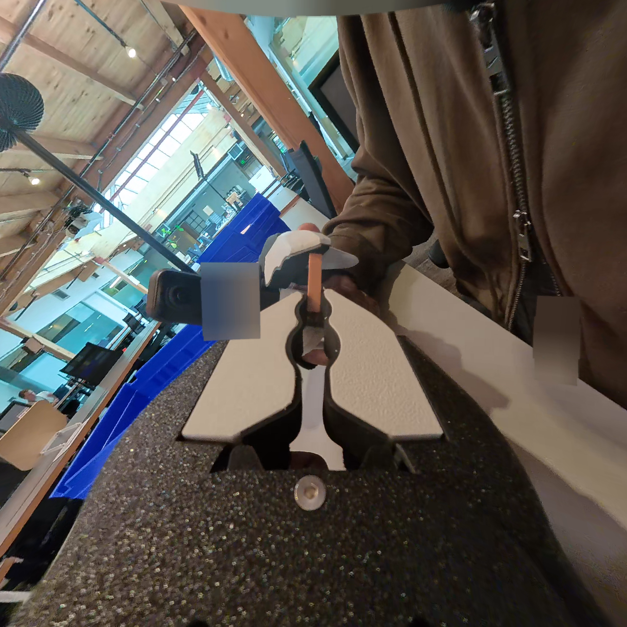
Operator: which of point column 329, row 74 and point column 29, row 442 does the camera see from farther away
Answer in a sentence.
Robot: I think point column 29, row 442.
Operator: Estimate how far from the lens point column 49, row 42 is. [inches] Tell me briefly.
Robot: Approximately 114.6 inches.
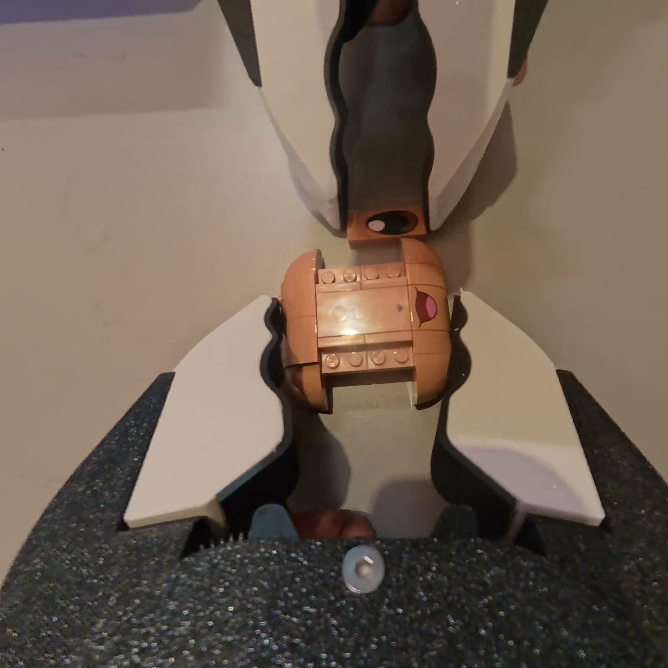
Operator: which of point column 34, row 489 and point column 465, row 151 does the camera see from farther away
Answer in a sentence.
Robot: I think point column 34, row 489.
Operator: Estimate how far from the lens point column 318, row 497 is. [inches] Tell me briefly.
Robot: Approximately 5.3 inches.
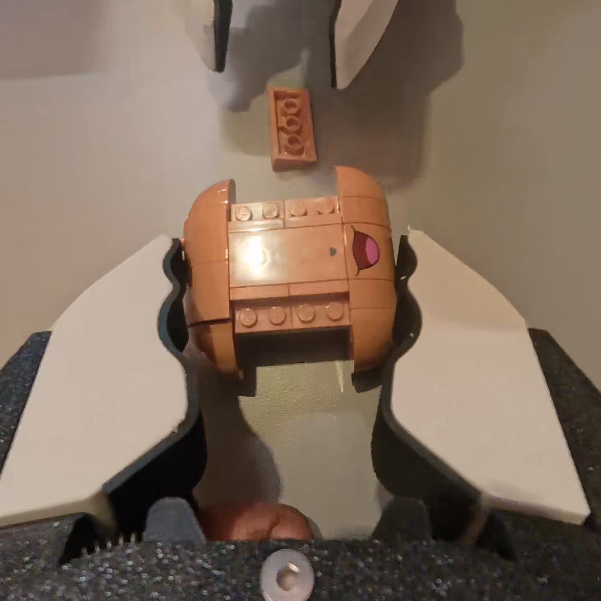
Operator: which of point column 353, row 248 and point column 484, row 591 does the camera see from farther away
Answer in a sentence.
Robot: I think point column 353, row 248.
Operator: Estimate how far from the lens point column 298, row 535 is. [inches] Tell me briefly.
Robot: Approximately 4.3 inches.
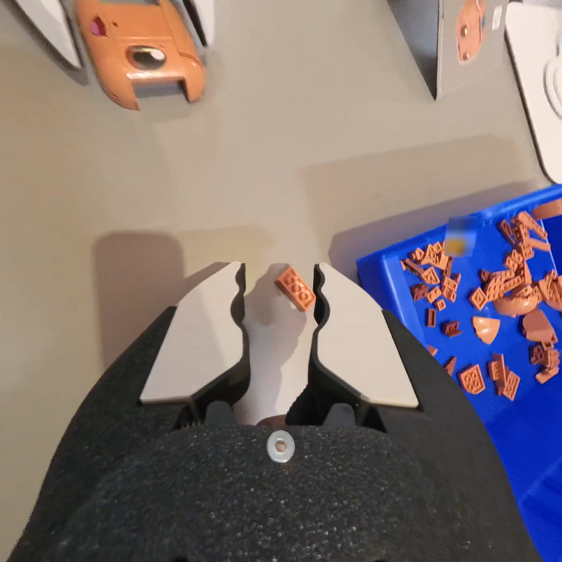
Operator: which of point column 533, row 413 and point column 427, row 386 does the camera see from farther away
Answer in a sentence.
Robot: I think point column 533, row 413.
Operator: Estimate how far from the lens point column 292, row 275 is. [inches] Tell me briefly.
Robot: Approximately 7.0 inches.
